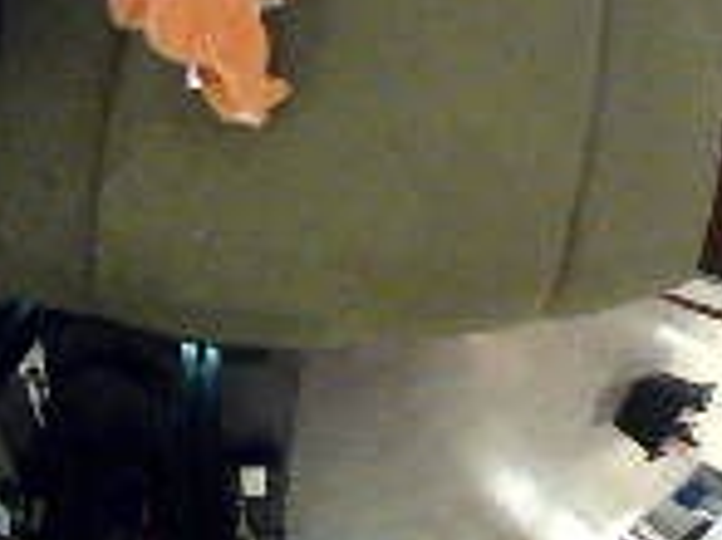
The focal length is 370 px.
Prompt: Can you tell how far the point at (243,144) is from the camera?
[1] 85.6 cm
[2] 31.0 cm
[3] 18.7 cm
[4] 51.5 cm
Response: 2

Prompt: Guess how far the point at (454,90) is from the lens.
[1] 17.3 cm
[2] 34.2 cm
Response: 2

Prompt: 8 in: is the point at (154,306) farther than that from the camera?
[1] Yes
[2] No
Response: 1

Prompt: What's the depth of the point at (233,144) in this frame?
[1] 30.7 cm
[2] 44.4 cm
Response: 1

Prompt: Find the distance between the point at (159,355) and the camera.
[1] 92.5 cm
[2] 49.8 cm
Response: 2

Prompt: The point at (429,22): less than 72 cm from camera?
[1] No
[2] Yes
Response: 2

